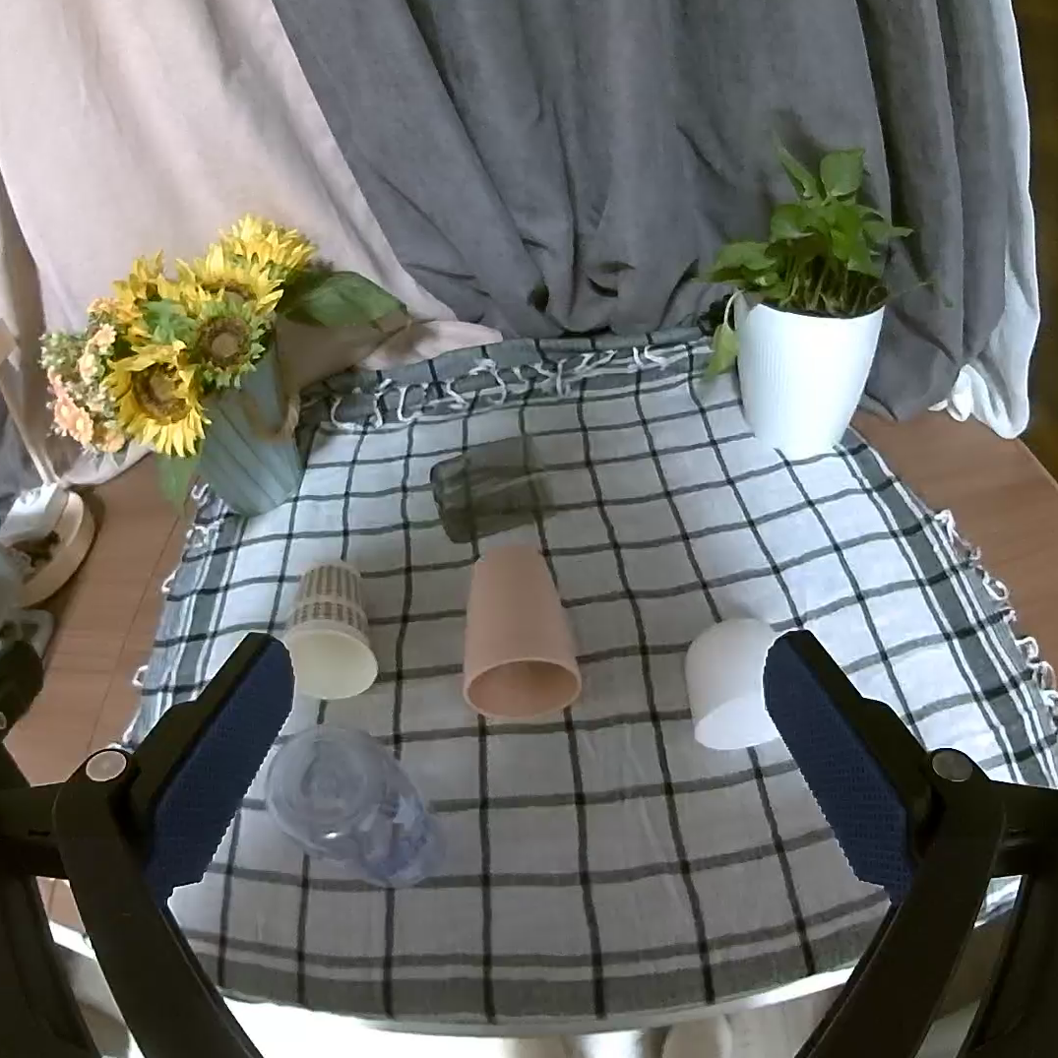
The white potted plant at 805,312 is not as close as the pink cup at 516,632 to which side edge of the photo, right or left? Left.
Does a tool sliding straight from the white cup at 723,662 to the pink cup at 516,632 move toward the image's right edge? No.
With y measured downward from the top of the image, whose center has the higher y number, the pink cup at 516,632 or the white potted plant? The pink cup.
